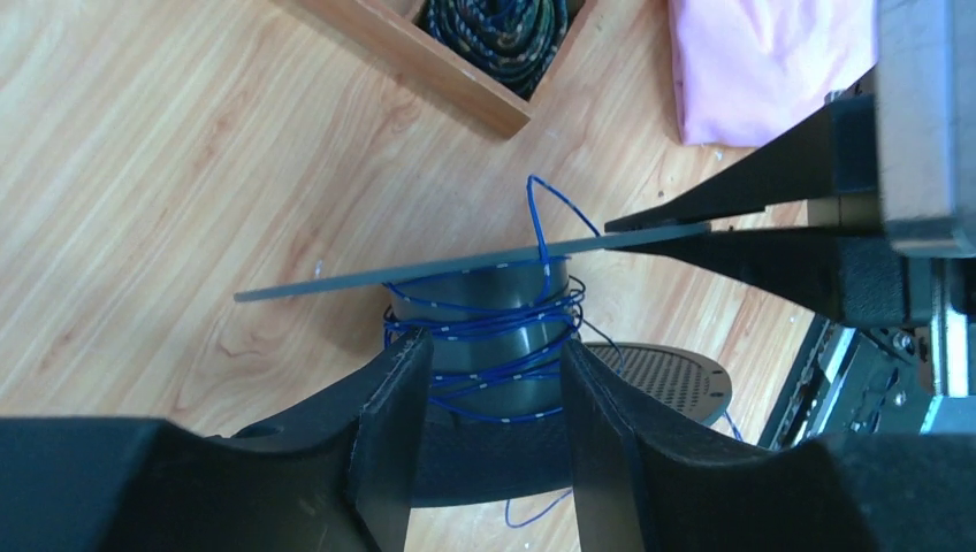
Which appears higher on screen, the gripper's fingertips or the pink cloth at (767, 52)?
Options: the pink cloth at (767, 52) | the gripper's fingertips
the pink cloth at (767, 52)
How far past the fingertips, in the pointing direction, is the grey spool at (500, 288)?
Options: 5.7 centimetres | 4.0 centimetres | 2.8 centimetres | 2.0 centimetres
4.0 centimetres
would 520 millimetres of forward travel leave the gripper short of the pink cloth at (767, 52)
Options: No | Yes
No
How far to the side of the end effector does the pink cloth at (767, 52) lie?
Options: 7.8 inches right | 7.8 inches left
7.8 inches right
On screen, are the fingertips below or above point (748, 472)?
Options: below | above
above
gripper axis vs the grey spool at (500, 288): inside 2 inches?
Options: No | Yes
Yes
